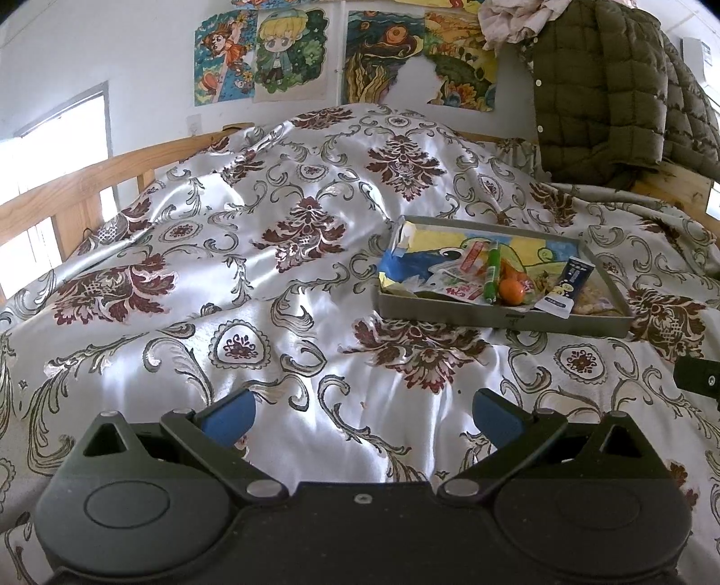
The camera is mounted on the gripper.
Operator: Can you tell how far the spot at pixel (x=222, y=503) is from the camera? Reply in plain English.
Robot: 5.2 centimeters from the camera.
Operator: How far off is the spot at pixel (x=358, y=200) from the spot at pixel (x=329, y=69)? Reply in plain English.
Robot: Just about 69.4 centimeters.
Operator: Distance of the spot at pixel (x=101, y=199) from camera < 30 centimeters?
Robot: nope
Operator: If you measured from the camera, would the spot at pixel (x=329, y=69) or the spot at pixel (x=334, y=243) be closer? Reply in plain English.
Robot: Closer: the spot at pixel (x=334, y=243)
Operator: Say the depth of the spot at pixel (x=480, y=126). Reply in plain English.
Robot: 100.4 centimeters from the camera.
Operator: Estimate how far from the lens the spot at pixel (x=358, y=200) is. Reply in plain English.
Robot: Estimated at 60.5 centimeters.
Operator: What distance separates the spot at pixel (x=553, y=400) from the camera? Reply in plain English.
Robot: 28.5 centimeters from the camera.
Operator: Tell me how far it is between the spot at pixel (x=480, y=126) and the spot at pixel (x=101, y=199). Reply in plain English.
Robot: It's about 113.7 centimeters.
